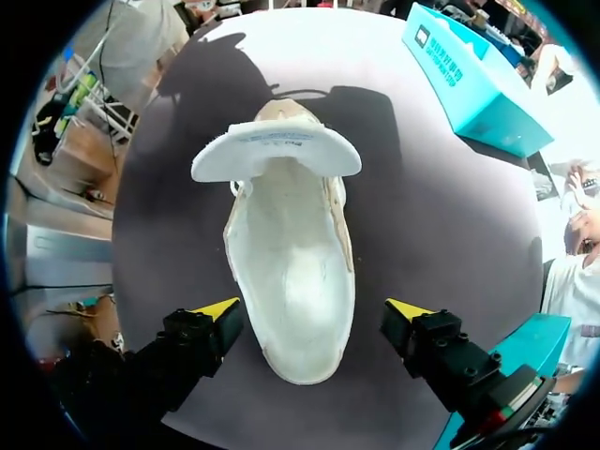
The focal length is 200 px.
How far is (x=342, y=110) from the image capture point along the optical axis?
0.838 ft

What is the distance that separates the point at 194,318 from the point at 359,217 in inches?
8.01

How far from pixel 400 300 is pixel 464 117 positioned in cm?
31.5

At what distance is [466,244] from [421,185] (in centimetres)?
11.6

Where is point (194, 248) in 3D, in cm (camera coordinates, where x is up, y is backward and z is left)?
(-2.4, -22.6, 15.6)

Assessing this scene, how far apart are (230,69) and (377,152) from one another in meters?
0.334

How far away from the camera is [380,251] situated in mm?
229

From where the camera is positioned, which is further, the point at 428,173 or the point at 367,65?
the point at 367,65

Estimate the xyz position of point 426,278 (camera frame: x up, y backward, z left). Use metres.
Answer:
(-0.064, -0.225, -0.149)

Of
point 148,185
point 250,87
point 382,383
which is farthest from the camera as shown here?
point 250,87

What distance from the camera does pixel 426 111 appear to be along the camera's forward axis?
0.858 feet

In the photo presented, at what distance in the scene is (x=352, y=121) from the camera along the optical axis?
25.3cm

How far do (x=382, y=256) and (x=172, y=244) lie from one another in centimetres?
28.0

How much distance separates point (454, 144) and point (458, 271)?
8.35 inches

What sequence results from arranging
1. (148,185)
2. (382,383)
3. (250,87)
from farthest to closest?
1. (250,87)
2. (148,185)
3. (382,383)

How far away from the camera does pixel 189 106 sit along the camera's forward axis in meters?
0.258

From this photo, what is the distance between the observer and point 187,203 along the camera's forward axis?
0.234m

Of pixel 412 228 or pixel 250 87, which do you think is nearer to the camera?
pixel 412 228

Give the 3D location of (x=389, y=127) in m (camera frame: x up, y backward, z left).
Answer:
(0.155, -0.253, -0.115)

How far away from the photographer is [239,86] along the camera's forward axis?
0.862ft

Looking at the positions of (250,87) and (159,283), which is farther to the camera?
(250,87)

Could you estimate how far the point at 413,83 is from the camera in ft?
0.890

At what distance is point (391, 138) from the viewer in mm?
250
